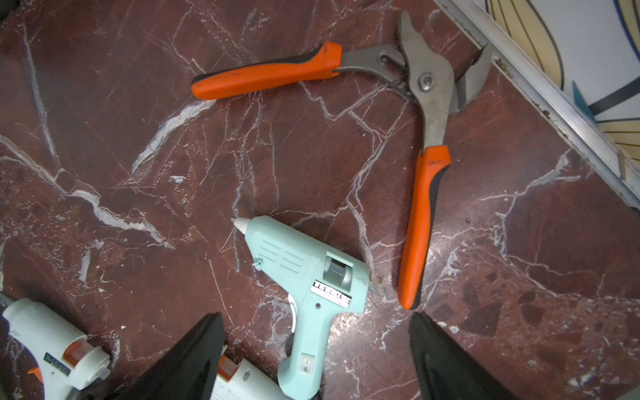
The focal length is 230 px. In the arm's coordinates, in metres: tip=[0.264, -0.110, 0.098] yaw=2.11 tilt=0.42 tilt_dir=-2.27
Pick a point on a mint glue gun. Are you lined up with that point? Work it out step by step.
Mint glue gun: pixel (323, 278)
Going straight down, the gripper lands at: (329, 265)
Error right in the picture ~ -0.004 m
Error up in the picture ~ -0.008 m
Picture right, in the arm's axes = (cos(yaw), sin(yaw)) = (cos(2.11), sin(2.11)) = (-0.513, 0.858)
Picture up, in the arm's axes = (-sin(yaw), cos(yaw)) = (-0.858, -0.513)
Move = error right * picture right + error up * picture up = -0.004 * (-0.513, 0.858) + (-0.008) * (-0.858, -0.513) = (0.009, 0.001) m
Target = tip + move = (0.264, -0.110) + (0.009, 0.001) = (0.273, -0.109) m
Length of the move = sqrt(0.009**2 + 0.001**2) = 0.009 m
Lined up (within 0.02 m)? 0.009 < 0.02, so yes
